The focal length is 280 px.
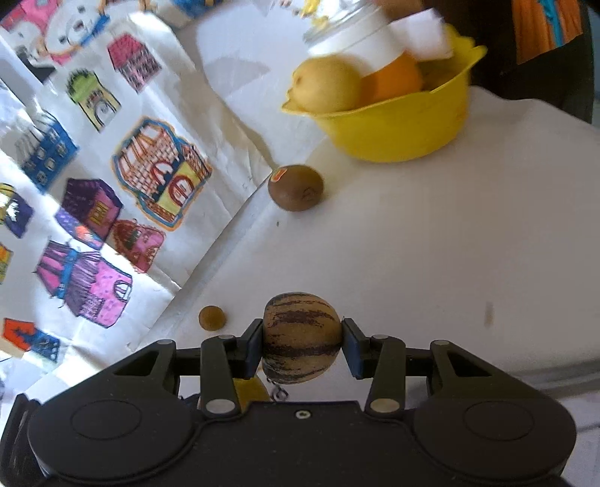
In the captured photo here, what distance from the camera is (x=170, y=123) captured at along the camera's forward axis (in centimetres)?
22.9

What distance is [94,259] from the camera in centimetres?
22.1

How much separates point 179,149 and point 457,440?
295 millimetres

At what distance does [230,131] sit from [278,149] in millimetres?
73

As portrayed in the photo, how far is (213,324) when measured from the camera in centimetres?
27.2

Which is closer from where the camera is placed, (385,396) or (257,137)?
(385,396)

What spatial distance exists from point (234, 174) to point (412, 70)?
0.717 feet

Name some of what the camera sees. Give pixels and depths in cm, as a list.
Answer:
- pear [326,84]: 18.1 cm
- orange [394,79]: 20.2 cm
- yellow bowl [398,127]: 20.8 cm
- striped pepino melon [301,337]: 12.0 cm

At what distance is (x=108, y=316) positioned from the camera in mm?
247

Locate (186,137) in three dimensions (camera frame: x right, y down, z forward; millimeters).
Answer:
(-116, -121, 247)

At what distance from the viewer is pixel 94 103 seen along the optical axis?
0.170m

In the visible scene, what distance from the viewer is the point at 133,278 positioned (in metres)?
0.254

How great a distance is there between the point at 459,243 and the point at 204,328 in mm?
255

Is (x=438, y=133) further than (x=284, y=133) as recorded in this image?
No

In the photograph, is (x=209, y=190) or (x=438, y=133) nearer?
(x=438, y=133)

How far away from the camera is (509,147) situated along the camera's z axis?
212 mm

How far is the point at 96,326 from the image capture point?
240 millimetres

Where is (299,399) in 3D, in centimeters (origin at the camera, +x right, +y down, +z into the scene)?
(-0.3, 11.4, 20.4)
